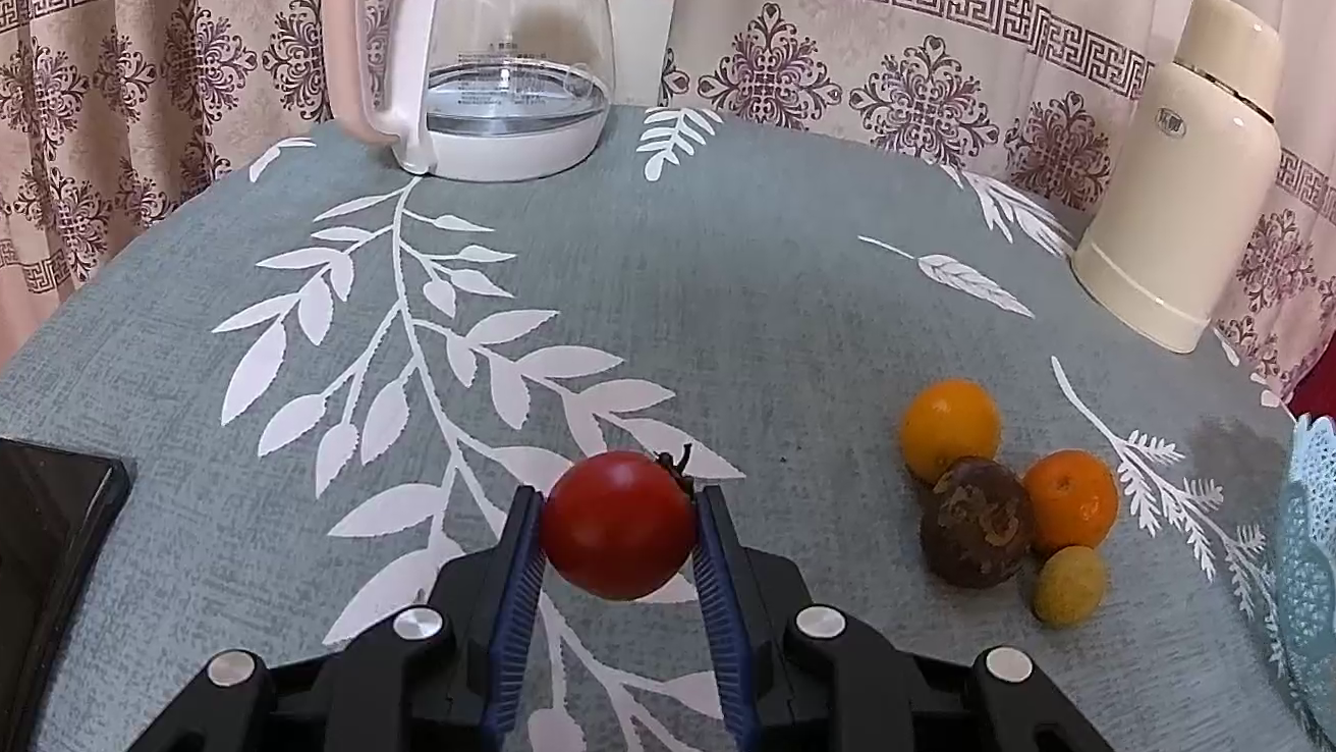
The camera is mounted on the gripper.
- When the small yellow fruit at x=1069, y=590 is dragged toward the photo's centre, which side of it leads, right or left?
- Left
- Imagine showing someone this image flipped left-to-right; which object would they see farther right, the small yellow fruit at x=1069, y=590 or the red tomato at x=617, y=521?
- The red tomato
